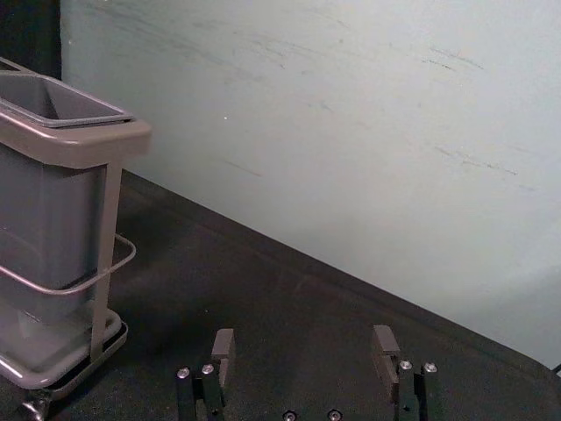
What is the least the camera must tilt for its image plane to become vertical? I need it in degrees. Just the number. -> 37
